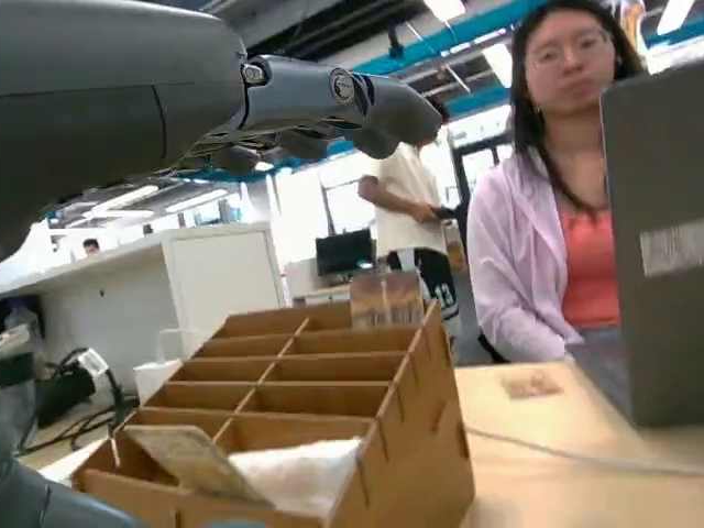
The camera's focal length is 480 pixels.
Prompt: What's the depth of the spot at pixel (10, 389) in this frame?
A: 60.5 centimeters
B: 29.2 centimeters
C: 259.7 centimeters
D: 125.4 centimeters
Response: A: 60.5 centimeters

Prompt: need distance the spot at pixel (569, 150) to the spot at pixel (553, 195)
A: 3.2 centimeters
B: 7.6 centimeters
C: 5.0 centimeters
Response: B: 7.6 centimeters

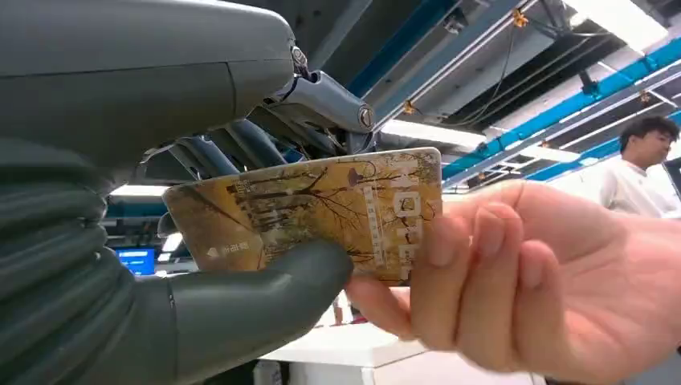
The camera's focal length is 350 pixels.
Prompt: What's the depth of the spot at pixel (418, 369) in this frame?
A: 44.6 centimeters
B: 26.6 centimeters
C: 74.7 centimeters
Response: B: 26.6 centimeters

